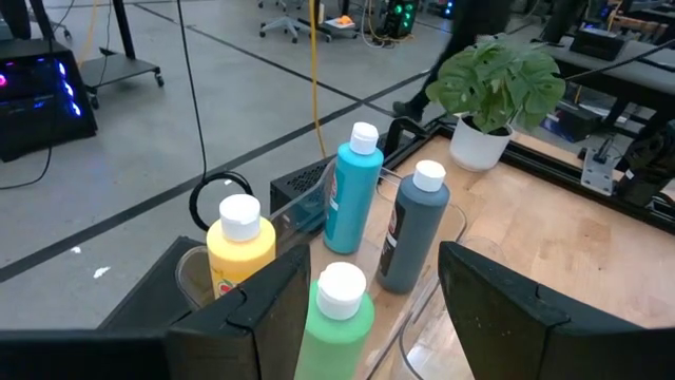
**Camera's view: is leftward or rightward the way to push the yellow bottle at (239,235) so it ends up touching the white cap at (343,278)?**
Rightward.

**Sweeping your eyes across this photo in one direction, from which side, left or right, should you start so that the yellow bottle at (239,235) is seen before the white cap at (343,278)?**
Left.

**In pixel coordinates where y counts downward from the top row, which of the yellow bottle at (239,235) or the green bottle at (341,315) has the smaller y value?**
The yellow bottle.

